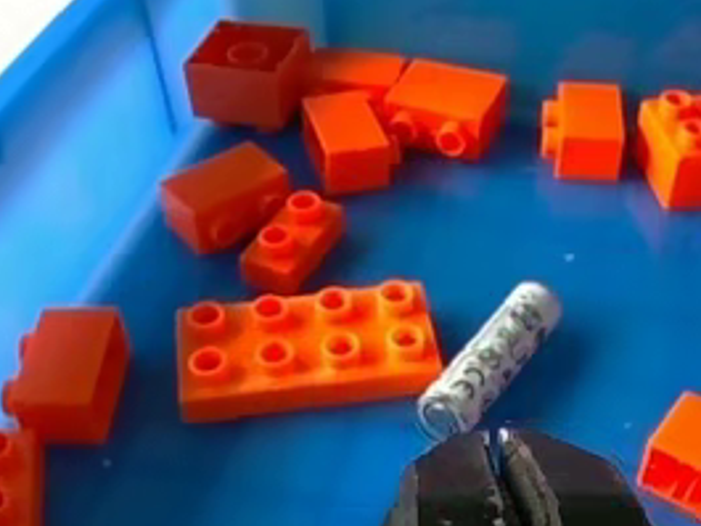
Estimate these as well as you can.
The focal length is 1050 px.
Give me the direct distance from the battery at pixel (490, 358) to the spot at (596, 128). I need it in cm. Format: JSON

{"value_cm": 9.5}

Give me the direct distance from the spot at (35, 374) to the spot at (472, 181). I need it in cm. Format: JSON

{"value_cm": 13.3}

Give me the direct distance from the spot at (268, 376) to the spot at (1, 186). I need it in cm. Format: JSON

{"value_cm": 7.2}

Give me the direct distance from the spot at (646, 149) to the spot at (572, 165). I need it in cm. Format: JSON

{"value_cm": 2.1}

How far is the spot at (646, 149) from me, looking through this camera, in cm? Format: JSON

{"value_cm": 29.4}

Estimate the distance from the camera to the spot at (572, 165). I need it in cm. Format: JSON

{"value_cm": 29.6}

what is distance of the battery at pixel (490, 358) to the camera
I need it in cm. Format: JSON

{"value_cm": 23.0}

